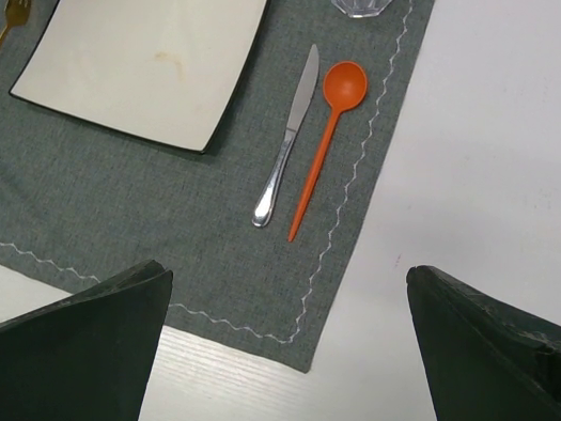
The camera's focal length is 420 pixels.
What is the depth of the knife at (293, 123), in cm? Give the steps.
Physical span ~ 18.2 cm
Edges: (258, 227), (318, 52)
Apparent span = sqrt((318 - 258)**2 + (227 - 52)**2) = 185 px
Distance from the camera = focal length * physical span / apparent span = 420 * 18.2 / 185 = 41.3 cm
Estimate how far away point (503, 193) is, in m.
0.381
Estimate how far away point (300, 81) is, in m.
0.408
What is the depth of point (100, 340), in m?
0.097
